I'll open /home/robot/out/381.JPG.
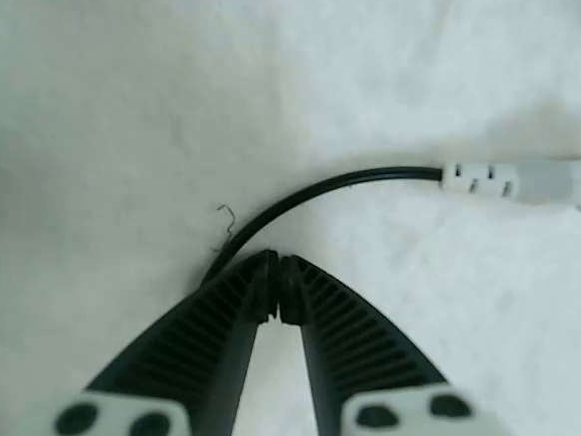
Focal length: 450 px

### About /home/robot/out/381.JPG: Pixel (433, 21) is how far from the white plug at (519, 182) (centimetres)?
Best guess: 4.3 cm.

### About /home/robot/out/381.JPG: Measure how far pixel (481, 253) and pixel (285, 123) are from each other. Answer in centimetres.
About 6.4 cm.

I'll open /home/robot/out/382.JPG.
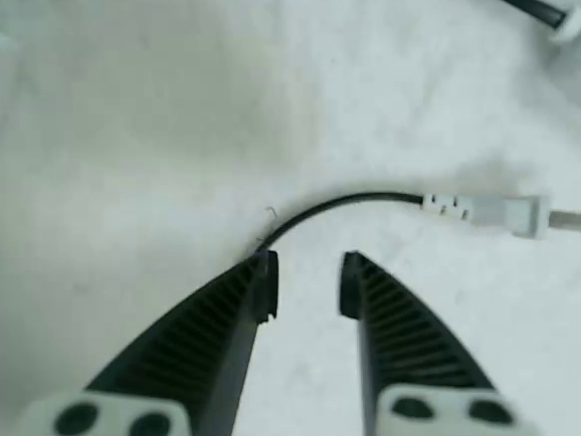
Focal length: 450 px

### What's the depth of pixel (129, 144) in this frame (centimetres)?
Looks like 15.7 cm.

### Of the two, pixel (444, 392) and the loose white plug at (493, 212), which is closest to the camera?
It looks like pixel (444, 392) is nearer.

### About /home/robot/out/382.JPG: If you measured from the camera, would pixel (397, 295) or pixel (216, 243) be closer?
Pixel (397, 295), it seems.

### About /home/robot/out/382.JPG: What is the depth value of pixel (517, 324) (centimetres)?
About 17.7 cm.

